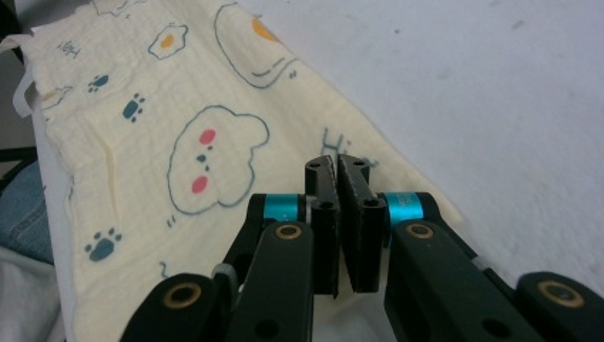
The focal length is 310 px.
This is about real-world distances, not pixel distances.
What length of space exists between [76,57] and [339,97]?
21.4 cm

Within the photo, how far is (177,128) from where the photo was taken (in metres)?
0.160

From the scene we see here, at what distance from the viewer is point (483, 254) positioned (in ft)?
0.297

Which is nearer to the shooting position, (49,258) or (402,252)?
(402,252)

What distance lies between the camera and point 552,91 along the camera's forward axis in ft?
0.333

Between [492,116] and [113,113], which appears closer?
[492,116]

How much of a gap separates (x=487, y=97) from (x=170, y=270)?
0.138m

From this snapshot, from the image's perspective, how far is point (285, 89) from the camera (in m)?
0.143

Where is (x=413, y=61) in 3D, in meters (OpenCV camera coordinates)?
(0.046, -0.044, 0.125)

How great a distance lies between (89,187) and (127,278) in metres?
0.066

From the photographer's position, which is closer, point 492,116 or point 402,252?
point 402,252

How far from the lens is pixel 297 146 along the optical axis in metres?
0.129

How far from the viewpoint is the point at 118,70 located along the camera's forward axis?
0.205 meters

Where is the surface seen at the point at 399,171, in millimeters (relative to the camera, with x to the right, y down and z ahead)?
(34, 0, 108)

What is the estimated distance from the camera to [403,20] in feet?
0.441

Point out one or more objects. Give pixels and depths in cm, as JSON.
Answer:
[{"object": "cloth", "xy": [177, 143], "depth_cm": 15.6}]

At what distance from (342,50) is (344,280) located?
101 mm

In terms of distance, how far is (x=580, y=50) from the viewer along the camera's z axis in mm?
104
